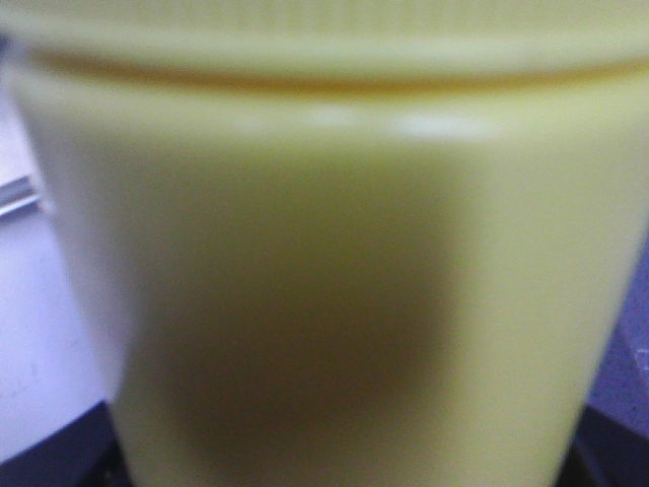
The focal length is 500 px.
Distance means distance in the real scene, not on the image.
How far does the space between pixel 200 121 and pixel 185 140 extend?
75mm

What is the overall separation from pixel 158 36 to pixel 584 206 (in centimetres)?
18.9

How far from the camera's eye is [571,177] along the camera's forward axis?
0.207 m

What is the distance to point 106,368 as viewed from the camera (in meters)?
0.231

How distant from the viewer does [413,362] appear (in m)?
0.094

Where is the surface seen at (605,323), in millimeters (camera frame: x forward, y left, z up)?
(239, -135, -43)

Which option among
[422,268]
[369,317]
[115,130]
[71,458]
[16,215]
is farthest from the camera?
[16,215]

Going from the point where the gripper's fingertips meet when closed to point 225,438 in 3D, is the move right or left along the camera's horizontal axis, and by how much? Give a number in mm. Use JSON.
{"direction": "left", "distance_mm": 17}

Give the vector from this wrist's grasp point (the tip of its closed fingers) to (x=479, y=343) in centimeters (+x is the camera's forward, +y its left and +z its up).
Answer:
(2.7, -4.2, 0.0)

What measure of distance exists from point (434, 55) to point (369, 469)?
0.627 feet

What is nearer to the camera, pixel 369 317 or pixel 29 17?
pixel 369 317

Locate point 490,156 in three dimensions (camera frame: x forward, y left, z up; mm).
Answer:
(168, -57, 25)

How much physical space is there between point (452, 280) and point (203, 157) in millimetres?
89

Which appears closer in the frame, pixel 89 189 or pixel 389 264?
pixel 389 264

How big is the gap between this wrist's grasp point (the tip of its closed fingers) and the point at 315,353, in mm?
46

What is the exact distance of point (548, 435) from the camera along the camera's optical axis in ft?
0.289

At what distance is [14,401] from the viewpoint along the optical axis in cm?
20.9

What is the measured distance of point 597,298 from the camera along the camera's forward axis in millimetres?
223

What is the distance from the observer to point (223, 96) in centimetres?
17.3

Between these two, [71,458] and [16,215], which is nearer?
[71,458]

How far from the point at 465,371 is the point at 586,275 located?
4.09 inches

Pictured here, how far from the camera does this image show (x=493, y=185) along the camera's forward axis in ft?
0.542

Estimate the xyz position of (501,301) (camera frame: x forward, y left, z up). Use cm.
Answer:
(15.7, -5.6, -2.2)

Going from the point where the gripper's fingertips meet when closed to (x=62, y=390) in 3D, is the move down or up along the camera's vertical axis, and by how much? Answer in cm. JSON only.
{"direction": "down", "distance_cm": 3.7}

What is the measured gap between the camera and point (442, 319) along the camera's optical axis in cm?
13.9

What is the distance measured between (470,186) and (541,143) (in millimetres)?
62

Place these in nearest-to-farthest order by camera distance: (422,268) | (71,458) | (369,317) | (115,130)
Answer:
(71,458)
(369,317)
(422,268)
(115,130)
